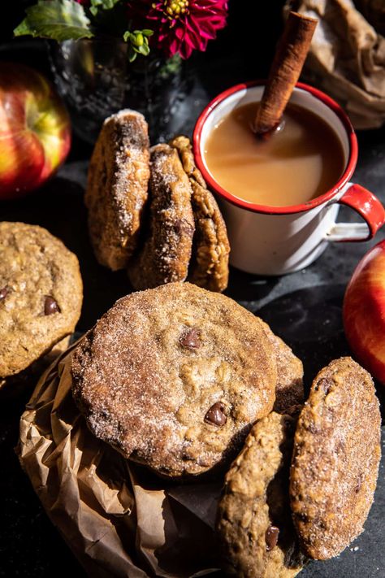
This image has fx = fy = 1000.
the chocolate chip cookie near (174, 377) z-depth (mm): 456
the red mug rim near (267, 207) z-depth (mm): 480
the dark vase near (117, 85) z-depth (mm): 534
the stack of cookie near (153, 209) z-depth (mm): 485
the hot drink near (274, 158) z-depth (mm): 503
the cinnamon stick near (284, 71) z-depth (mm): 487
